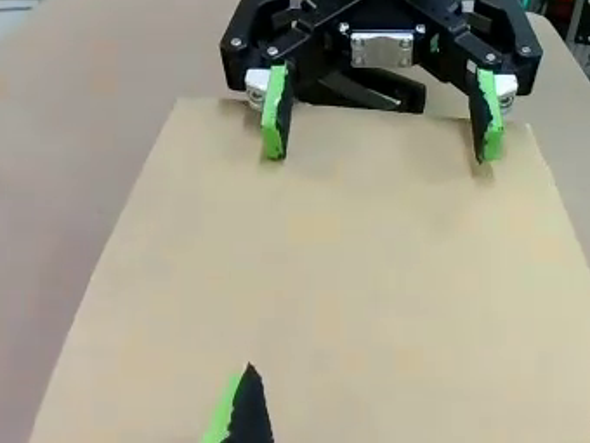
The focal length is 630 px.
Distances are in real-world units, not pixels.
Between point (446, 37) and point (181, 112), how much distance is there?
0.439 feet

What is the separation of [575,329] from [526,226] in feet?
0.175

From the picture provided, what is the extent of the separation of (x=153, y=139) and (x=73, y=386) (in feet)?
0.919

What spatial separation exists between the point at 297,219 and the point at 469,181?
0.076 metres

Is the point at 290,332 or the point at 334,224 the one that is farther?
the point at 334,224

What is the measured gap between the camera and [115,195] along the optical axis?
38.8 centimetres

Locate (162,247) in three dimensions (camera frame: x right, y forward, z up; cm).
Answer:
(-4.9, 22.9, -1.0)

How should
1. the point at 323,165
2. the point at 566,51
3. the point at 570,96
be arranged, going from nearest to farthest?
the point at 323,165
the point at 570,96
the point at 566,51

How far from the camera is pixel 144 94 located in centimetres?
48.7

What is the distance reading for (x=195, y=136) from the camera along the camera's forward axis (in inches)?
11.30

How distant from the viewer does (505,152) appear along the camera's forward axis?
0.899 ft

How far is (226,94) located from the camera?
1.624ft

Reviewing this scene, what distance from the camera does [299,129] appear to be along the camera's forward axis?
291 mm

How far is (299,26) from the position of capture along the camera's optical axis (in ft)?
0.961

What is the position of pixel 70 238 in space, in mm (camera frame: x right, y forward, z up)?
(-133, 355, -11)

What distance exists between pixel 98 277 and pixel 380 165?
0.126 metres

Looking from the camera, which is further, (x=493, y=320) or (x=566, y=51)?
(x=566, y=51)

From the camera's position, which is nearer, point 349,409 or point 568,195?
point 349,409

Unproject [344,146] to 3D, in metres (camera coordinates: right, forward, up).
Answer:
(0.022, 0.278, 0.033)

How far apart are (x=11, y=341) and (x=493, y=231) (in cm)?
23.6

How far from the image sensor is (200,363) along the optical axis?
0.621ft

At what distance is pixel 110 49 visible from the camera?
0.545 m

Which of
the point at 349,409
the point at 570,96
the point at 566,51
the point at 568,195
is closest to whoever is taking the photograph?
the point at 349,409
